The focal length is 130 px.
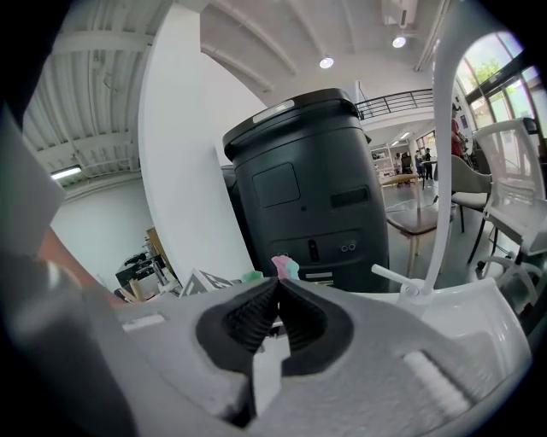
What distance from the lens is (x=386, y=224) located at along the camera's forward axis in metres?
0.380

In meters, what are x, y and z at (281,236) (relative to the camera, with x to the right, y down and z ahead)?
(0.022, 0.077, 0.465)

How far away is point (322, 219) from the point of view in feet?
1.310

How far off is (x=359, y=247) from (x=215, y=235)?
1.563ft

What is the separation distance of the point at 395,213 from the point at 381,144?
5.203 m

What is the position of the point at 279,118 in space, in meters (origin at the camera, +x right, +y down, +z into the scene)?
(0.010, -0.287, 0.325)

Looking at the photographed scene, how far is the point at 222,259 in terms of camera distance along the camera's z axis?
404 mm

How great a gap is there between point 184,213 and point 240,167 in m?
0.265

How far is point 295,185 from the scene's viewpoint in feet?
1.318

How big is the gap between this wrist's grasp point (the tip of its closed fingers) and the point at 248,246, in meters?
0.451

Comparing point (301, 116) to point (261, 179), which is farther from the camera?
point (261, 179)

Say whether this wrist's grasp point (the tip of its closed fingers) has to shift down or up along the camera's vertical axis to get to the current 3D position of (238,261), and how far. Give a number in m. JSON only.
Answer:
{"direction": "down", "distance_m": 0.118}

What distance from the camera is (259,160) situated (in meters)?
0.425

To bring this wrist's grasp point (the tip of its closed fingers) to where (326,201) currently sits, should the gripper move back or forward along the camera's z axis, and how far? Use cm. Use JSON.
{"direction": "forward", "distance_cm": 27.7}

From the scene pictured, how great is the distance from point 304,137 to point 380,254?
1.531 feet

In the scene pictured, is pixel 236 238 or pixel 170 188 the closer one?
pixel 170 188

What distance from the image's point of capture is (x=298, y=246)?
1.476 feet

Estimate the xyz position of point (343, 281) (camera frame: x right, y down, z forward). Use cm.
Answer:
(25.2, 24.4, 41.9)

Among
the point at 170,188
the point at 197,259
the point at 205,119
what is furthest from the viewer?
the point at 205,119

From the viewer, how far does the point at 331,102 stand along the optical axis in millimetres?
278

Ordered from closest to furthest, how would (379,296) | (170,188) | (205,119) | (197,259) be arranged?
(379,296)
(170,188)
(197,259)
(205,119)

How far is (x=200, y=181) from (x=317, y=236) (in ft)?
1.392

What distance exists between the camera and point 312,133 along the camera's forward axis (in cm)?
34.7

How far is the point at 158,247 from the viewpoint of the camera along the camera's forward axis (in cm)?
97.6

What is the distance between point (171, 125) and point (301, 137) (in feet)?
1.359

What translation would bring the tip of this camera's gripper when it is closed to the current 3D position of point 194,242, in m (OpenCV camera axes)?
(-0.230, 0.026, 0.230)
